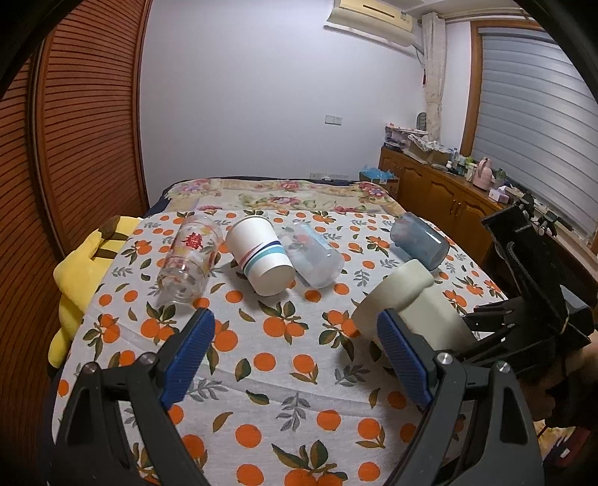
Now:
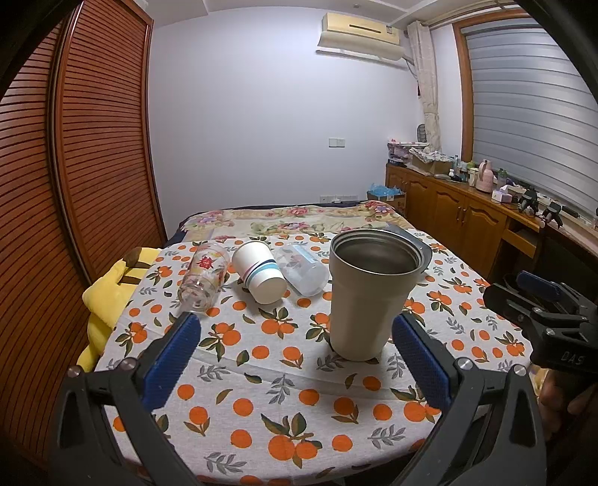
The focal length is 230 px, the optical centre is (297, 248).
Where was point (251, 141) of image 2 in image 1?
[244, 110]
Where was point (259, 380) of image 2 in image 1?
[265, 400]
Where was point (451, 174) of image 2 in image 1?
[449, 166]
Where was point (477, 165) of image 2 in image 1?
[476, 162]
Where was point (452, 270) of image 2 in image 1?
[463, 268]
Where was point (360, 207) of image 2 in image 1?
[353, 187]
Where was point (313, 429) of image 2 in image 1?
[335, 459]
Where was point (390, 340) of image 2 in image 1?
hidden
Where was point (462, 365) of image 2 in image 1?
on the gripper
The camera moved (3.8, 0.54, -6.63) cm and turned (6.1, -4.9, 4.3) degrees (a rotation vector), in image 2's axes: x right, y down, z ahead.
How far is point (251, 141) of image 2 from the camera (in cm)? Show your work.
In image 1: (244, 110)
Lens distortion: too large to triangulate
Estimated depth ≈ 199.6 cm
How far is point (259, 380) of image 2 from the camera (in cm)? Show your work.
In image 1: (265, 400)
Lens distortion: too large to triangulate
Estimated depth ≈ 21.7 cm
